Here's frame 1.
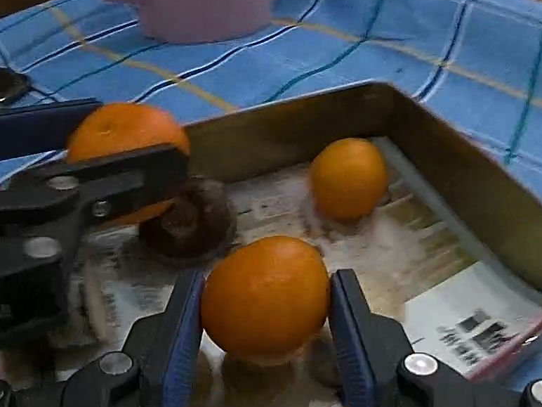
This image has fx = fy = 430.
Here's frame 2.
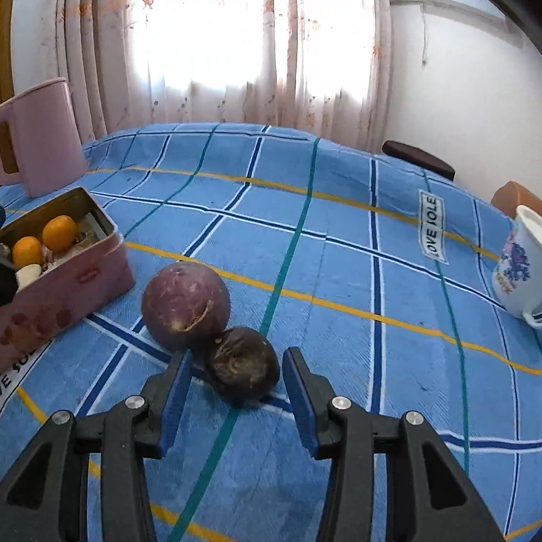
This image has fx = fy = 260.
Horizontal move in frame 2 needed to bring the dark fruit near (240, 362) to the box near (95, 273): left.
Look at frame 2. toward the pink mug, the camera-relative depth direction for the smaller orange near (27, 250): farther
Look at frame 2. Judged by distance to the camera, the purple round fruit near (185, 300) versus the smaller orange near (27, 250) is closer.
